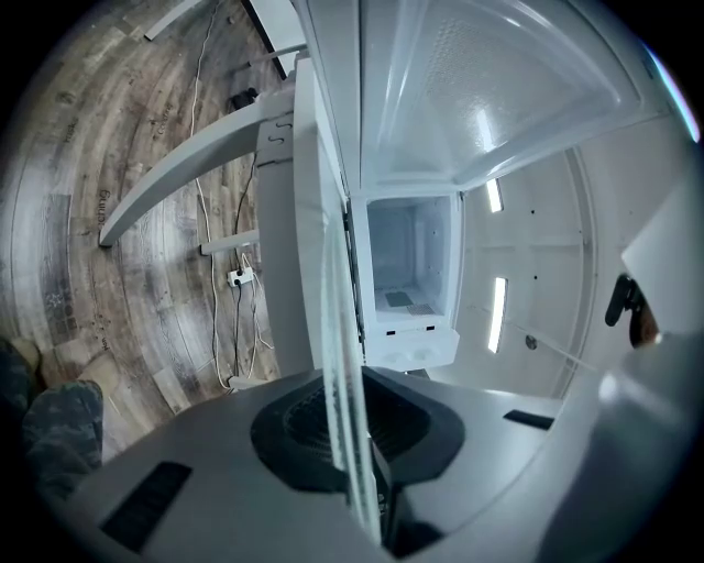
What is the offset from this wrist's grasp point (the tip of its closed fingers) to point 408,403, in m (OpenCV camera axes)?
(0.017, 0.000, -0.047)

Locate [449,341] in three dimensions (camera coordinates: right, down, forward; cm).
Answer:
(23.6, 14.3, 36.5)

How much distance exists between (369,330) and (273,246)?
312 mm

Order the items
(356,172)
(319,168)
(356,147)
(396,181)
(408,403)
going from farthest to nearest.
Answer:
(396,181) → (356,172) → (356,147) → (319,168) → (408,403)

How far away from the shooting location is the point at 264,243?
0.141 m

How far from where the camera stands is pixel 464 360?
3268 millimetres

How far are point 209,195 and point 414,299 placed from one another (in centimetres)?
109.8

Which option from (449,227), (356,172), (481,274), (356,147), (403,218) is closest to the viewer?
(356,147)

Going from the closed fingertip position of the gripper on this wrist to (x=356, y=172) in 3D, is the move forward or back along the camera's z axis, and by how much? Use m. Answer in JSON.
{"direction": "forward", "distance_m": 0.079}

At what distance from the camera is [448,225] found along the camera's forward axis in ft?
1.045

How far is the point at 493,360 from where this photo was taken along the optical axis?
2.613 meters

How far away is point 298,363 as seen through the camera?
15.0cm

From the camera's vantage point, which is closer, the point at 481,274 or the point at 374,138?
the point at 374,138

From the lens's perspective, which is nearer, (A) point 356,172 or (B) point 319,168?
(B) point 319,168

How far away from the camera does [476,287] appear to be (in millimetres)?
3489

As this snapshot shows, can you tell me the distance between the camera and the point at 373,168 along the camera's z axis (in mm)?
190

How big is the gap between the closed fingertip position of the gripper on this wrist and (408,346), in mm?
303

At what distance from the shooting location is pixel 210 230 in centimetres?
68.9

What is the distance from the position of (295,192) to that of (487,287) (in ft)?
14.093

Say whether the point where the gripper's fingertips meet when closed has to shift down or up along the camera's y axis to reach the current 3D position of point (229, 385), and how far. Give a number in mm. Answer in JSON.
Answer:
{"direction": "down", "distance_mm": 496}

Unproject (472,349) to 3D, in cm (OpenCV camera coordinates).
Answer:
(281.1, 155.2, 329.4)

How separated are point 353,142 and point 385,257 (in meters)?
0.458

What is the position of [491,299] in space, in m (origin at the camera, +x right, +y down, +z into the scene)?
(3.010, 0.349, 3.022)

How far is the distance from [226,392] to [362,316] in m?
0.891

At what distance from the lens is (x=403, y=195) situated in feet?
0.963

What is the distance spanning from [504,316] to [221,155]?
3.209 meters

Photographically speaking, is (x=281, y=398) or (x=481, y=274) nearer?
(x=281, y=398)
